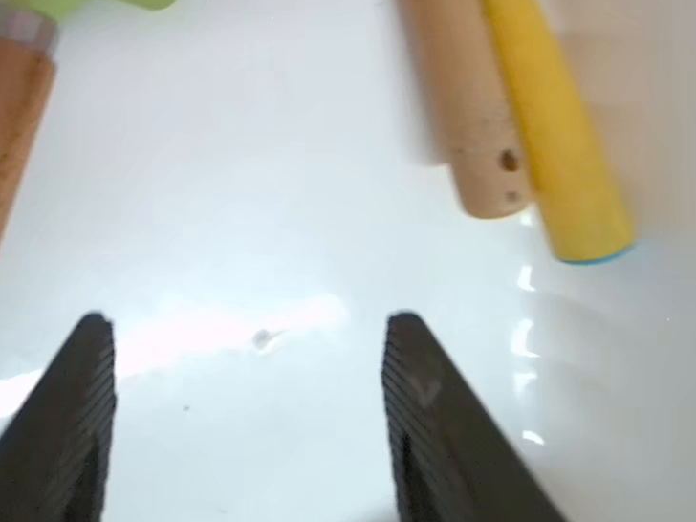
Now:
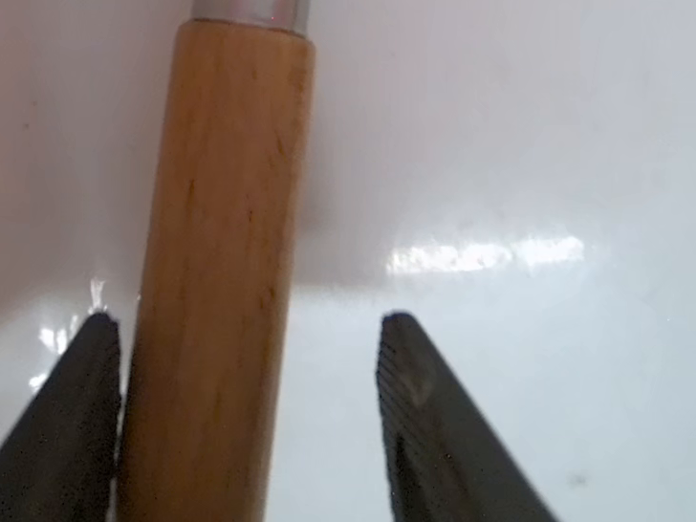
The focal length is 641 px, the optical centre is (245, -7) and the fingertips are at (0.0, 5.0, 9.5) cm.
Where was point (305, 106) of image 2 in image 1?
[40, 97]
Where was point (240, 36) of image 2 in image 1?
[6, 45]
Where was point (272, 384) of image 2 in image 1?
out of view
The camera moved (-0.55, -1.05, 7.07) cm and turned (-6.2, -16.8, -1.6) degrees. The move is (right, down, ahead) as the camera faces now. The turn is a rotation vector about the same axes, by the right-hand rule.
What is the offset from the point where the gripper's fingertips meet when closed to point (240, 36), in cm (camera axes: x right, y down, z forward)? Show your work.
In image 1: (6, 45)
Lens distortion: small
Corrected for the turn = (6, 45) rotated by (6.2, 16.8, 1.6) degrees = (204, -30)
Shift in y = -30 - 36 = -66 px
Pixels from centre = -30 - (-7) = -23 px
Depth = (focal length * move down - pixels from centre * move ahead) / shift = (641 * (-1.05) - (-23) * 7.07) / (-66) = (-673.05 - (-162.61)) / (-66) = -510.44 / (-66) = 7.7 cm
Right of the camera = (x - centre x) * depth / focal length = (240 - 245) * 7.7 / 641 = -0.1 cm
Down from the camera = (y - centre y) * depth / focal length = (36 - (-7)) * 7.7 / 641 = 0.5 cm
From the fingertips = (right, down, depth) - fingertips = (-0.1, 0.5, 7.7) - (0.0, 5.0, 9.5) = (-0.1, -4.5, -1.8) cm
Would closing now pinch that exact spot? no
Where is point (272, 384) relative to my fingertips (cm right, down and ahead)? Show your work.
In image 1: out of view, so can't triangulate
Estimated depth ~ 8.3 cm
Right of the camera ~ 0.3 cm
Down from the camera ~ 4.7 cm
From the fingertips = (right, down, depth) - fingertips = (0.3, 4.7, 8.3) - (0.0, 5.0, 9.5) = (0.3, -0.3, -1.2) cm
Would closing now pinch that exact spot? yes
